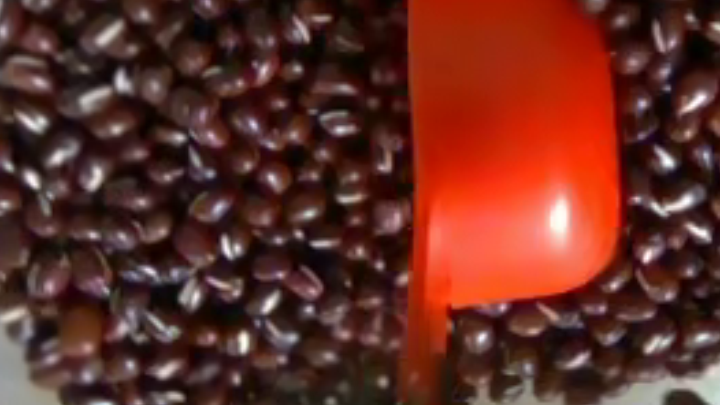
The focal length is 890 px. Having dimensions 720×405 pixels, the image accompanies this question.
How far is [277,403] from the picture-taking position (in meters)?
0.17

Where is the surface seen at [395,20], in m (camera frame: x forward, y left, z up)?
(0.137, -0.006, 0.028)

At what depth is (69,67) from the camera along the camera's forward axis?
14.3cm

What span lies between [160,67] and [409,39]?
4.0 centimetres

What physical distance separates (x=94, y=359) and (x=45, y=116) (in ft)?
0.14

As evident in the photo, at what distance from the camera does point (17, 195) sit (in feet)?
0.50

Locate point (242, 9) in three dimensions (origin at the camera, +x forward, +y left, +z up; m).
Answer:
(0.139, 0.017, 0.030)

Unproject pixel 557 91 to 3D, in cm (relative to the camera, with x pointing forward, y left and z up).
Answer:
(12.0, -2.7, 1.5)

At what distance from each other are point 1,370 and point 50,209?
0.03 metres

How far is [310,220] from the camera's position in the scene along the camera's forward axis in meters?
0.15

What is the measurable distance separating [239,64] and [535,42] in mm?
46

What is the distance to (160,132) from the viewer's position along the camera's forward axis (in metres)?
0.15

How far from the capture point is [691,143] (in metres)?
0.14

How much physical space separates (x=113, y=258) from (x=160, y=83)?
3.1cm

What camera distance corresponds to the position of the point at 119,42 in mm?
139

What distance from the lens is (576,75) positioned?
0.397 ft

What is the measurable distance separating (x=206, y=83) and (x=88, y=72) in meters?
0.02

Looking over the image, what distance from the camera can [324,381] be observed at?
0.534 feet
